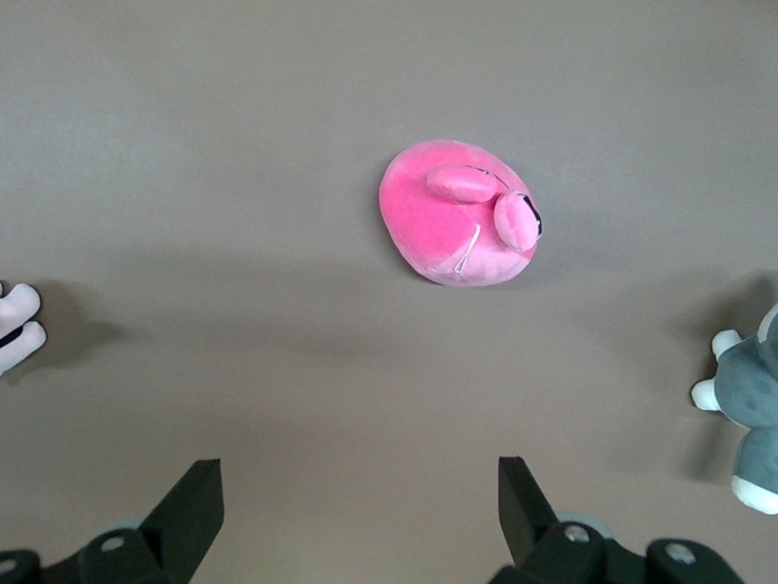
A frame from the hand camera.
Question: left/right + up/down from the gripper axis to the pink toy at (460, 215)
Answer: Right by 8.0 centimeters; up by 10.1 centimeters.

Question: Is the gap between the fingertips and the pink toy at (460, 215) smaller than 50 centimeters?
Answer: Yes.

